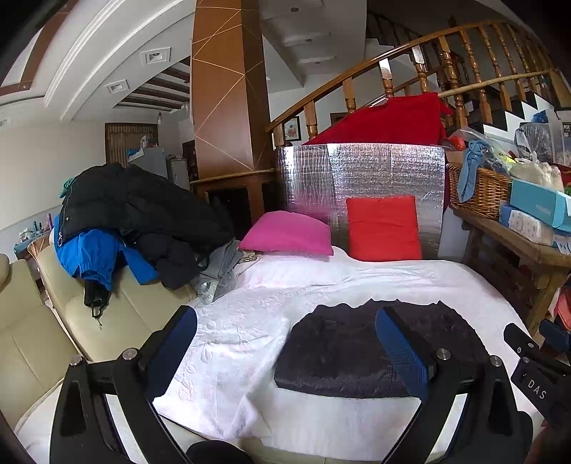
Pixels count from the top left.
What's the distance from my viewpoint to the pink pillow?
Around 0.906 meters.
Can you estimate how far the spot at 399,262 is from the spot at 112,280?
Around 1.166 meters.
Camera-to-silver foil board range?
Around 1.108 meters.
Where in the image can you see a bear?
I can't spot any bear.
